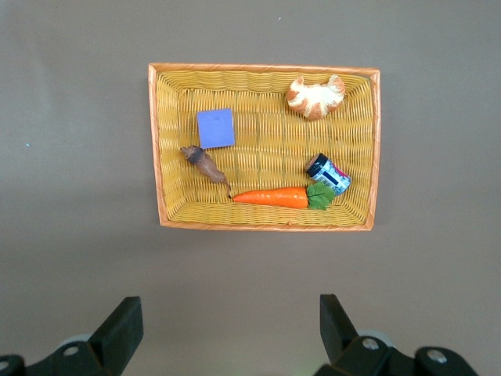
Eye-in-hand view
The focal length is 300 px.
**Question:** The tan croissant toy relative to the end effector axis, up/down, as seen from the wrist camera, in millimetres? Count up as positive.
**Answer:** +168

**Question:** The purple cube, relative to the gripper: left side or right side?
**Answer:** left

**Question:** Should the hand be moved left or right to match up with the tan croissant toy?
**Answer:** right

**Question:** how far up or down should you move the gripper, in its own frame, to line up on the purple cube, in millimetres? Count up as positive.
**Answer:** +114

